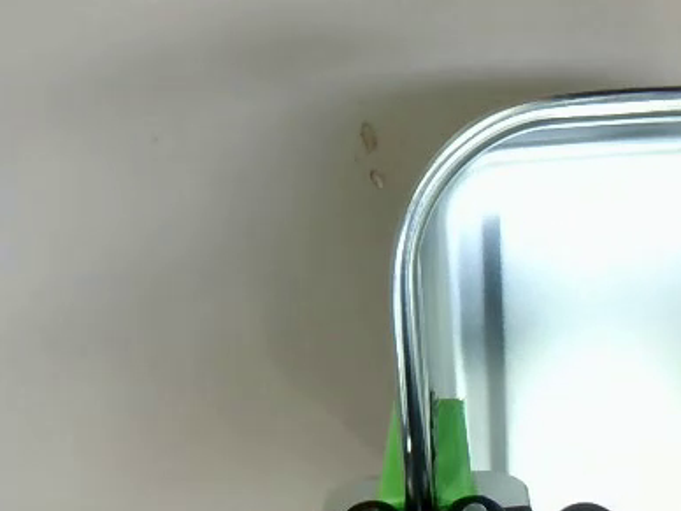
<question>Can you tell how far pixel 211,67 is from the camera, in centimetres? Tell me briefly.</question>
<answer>Pixel 211,67 has a depth from the camera of 21 cm.</answer>
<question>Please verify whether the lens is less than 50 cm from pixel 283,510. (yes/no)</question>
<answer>Yes.</answer>
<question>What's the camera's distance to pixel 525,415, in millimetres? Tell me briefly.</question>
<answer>From the viewpoint of this photo, pixel 525,415 is 211 mm away.</answer>
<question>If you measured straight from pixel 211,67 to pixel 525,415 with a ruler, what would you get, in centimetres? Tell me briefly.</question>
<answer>Taking depth into account, pixel 211,67 and pixel 525,415 are 16 cm apart.</answer>
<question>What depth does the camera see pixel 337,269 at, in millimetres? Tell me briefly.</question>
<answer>From where the picture was taken, pixel 337,269 is about 223 mm away.</answer>
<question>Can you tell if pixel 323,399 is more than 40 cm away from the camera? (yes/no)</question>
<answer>No.</answer>
